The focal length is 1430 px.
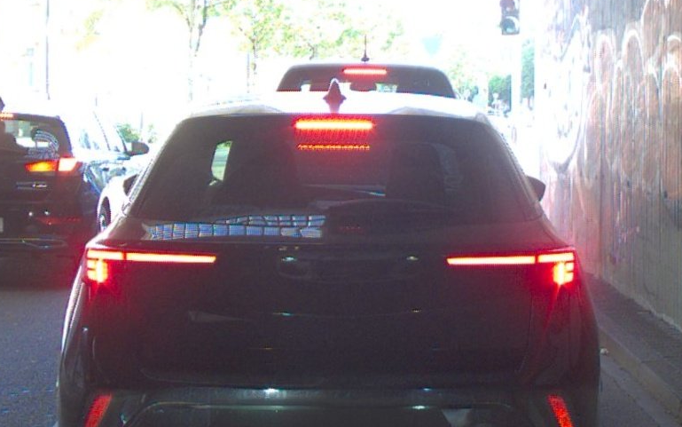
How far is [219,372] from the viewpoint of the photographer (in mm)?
4399

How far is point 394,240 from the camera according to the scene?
14.3 ft

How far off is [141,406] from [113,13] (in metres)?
53.6

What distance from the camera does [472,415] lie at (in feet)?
14.3

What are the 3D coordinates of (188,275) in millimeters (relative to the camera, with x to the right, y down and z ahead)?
(-470, 180, 4475)

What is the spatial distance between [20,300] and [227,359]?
711cm

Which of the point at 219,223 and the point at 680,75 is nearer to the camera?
the point at 219,223

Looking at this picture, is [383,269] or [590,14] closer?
[383,269]

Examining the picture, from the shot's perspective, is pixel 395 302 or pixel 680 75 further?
pixel 680 75

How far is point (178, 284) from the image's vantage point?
14.5 feet

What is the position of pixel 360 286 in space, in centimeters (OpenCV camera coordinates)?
(6, 21, 434)

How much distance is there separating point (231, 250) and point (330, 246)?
0.31 meters

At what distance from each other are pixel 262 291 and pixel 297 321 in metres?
0.14

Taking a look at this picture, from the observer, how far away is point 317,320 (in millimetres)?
4286

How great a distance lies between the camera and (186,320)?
4410mm

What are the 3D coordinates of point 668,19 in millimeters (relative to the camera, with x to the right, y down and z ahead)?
(2228, -1249, 9602)

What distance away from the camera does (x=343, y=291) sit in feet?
14.0

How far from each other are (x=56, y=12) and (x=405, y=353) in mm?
58500

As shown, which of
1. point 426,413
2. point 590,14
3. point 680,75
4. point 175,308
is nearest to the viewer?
point 426,413

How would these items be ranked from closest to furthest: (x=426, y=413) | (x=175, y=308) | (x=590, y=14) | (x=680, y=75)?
(x=426, y=413) → (x=175, y=308) → (x=680, y=75) → (x=590, y=14)

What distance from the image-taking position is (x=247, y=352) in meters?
4.40

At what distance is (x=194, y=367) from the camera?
4319 mm

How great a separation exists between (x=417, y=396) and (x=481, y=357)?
0.73ft
